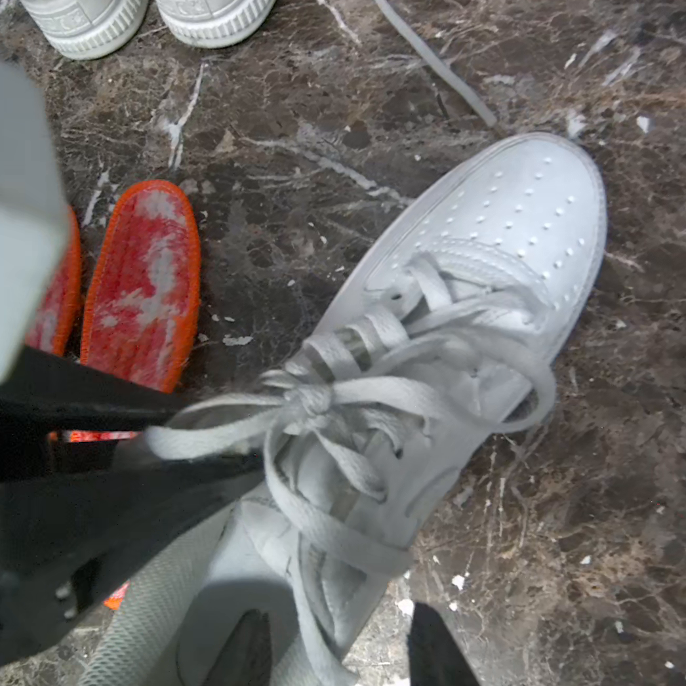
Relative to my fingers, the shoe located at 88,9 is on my left.
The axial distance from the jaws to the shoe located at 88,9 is 29.0 cm.
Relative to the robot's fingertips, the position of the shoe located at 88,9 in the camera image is higher.
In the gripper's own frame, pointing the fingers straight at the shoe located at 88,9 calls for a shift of 16.1 cm left and 15.9 cm up.
